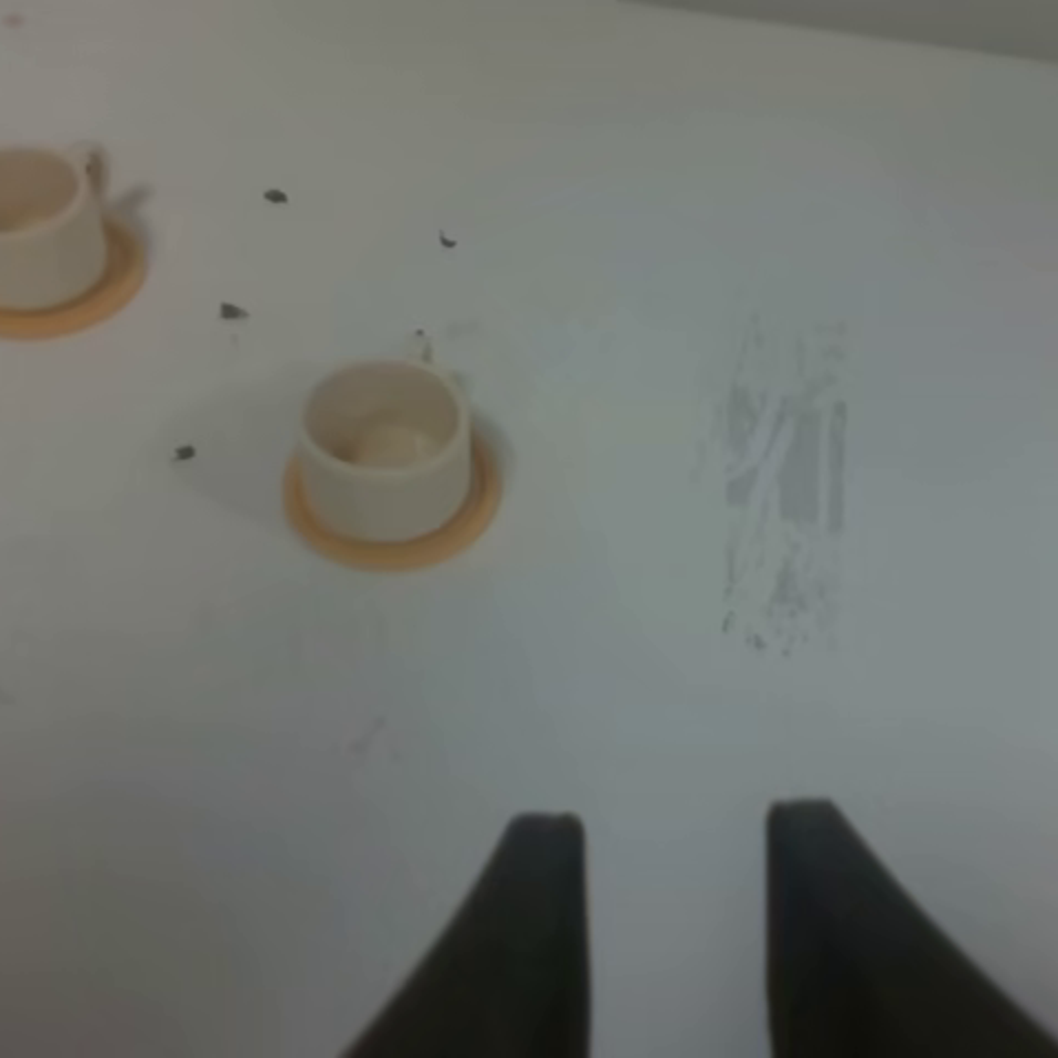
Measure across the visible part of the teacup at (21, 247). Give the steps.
True span ≈ 6.3 cm
Endpoints: (17, 148), (25, 311)
Span in the image = √((25 − 17)² + (311 − 148)²) = 163 px
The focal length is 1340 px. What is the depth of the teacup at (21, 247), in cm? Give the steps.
Depth = focal length × true span ÷ span in the image = 1340 × 6.3 ÷ 163 = 51.8 cm
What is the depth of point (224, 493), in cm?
46.6
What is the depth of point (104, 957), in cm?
9.2
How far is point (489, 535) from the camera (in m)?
0.463
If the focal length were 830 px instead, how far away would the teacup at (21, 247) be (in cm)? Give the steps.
Depth = focal length × true span ÷ span in the image = 830 × 6.3 ÷ 163 = 32.1 cm
